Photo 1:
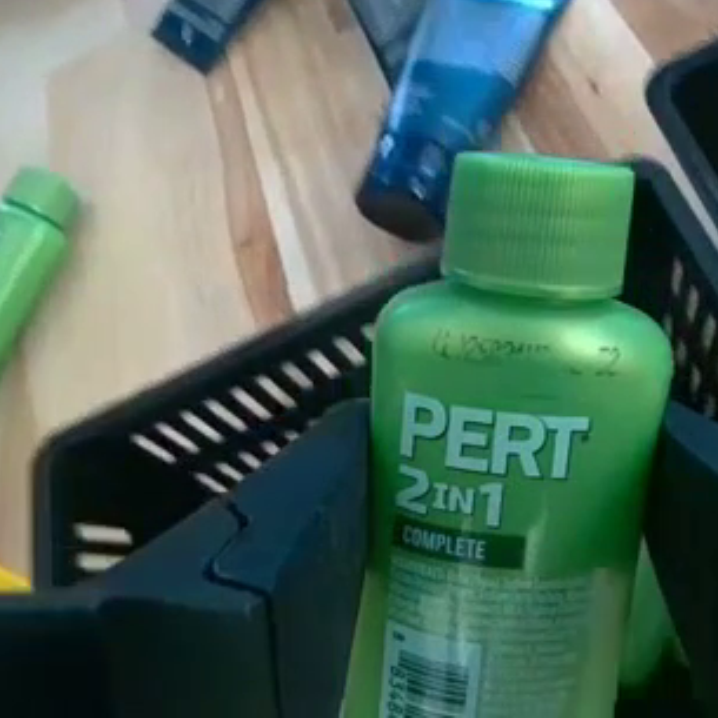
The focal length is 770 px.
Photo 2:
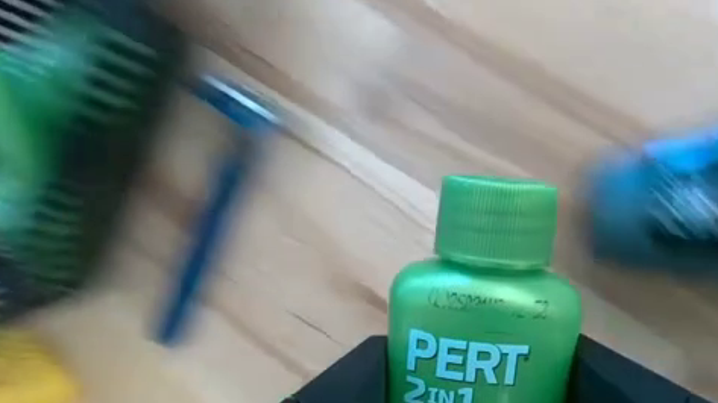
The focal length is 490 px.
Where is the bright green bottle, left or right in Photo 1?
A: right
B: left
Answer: A
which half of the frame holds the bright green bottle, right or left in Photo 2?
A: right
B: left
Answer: A
